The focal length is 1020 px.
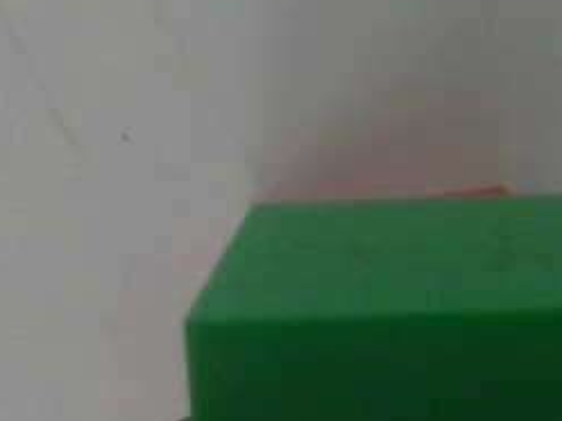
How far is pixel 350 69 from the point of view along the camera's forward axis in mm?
189

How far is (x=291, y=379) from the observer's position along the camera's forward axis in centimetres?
9.9

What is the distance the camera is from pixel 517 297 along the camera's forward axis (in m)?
0.10

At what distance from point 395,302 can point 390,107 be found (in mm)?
91

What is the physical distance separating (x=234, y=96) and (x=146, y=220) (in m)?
0.03

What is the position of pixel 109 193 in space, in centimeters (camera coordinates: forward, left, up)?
(19.5, 3.1, 0.3)

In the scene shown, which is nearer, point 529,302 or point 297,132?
point 529,302

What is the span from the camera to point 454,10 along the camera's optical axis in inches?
7.31

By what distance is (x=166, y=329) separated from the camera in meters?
0.20

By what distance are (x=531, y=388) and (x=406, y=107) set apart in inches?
3.86

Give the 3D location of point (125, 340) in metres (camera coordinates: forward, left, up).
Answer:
(0.200, 0.029, -0.025)

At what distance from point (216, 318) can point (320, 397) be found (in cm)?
1.3

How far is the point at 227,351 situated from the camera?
0.10m

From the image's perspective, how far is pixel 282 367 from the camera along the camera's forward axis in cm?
9.9

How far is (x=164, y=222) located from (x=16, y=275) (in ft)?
0.09

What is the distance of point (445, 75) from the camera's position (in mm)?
188

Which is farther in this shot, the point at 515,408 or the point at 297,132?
the point at 297,132

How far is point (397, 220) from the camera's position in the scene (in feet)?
0.54

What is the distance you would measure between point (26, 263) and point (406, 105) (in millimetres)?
76

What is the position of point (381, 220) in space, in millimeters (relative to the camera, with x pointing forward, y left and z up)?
(165, -16, -2)
